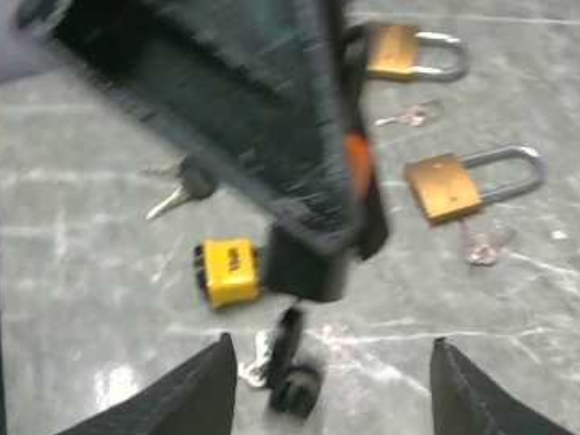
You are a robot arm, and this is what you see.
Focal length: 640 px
the spot at (103, 140) depth:
23 inches
the spot at (24, 184) depth value:
22 inches
depth reading for the spot at (347, 350):
18 inches
distance the spot at (347, 350) to the spot at (316, 76):
13 inches
3D dist the spot at (223, 316) to the spot at (256, 308):
1 inch
estimated 3D distance, the spot at (103, 140) to the spot at (128, 211):
3 inches
